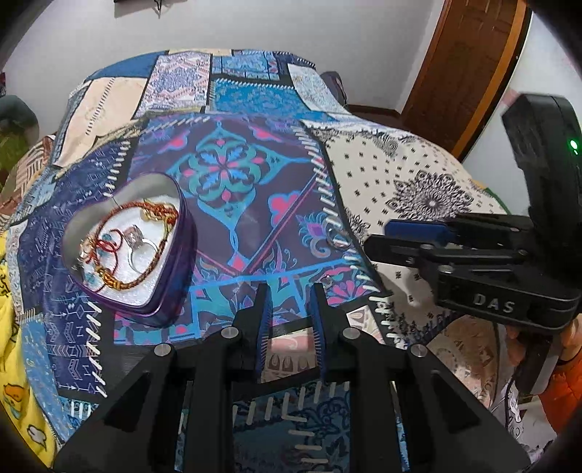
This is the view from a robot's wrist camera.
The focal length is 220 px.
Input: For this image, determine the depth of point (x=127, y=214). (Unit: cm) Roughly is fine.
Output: 12 centimetres.
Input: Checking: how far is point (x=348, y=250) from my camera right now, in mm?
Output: 182 millimetres.
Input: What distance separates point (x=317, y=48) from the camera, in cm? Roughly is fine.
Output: 111 centimetres.
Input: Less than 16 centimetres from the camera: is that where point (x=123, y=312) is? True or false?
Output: True.
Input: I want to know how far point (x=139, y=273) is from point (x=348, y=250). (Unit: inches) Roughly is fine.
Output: 6 inches.
